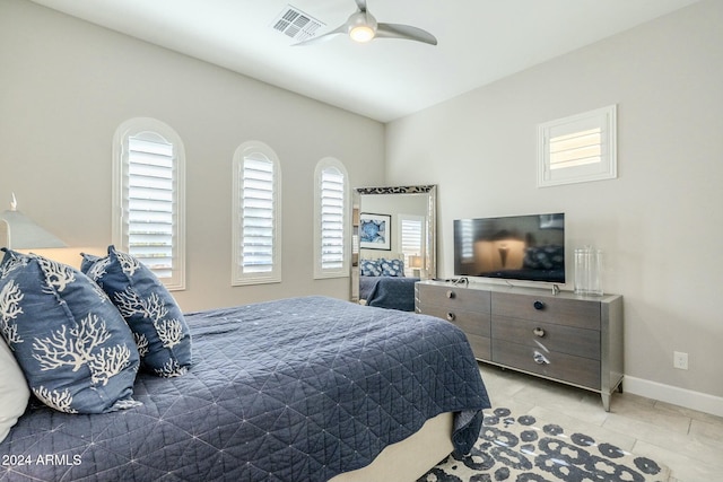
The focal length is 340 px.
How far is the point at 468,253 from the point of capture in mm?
3654

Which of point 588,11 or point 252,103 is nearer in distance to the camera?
point 588,11

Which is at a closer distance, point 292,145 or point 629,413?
point 629,413

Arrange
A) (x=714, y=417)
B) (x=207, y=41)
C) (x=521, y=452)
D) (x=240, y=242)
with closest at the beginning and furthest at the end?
(x=521, y=452) < (x=714, y=417) < (x=207, y=41) < (x=240, y=242)

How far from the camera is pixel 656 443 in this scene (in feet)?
6.86

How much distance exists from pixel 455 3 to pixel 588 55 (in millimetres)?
1432

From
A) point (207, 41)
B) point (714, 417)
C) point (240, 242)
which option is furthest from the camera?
point (240, 242)

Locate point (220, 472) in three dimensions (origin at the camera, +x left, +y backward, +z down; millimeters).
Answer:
(396, -962, 652)

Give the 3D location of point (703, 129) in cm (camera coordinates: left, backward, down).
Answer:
(-250, -250, -82)

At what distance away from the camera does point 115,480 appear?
82 cm

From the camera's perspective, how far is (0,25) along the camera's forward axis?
241cm

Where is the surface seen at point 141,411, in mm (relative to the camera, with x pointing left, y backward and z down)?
(621, -966, 482)

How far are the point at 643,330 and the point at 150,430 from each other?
339cm

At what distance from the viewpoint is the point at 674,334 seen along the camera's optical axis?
2613 mm

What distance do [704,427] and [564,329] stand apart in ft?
3.17

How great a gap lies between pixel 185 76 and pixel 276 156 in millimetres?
1109

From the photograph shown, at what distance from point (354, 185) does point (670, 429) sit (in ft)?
12.4

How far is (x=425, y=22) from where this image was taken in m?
2.74

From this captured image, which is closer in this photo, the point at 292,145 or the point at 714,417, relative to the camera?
the point at 714,417

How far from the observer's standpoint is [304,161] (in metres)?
4.10

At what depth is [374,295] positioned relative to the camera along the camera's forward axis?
14.6ft

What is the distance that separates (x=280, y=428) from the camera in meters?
1.10

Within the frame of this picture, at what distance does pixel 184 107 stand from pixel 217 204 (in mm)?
943
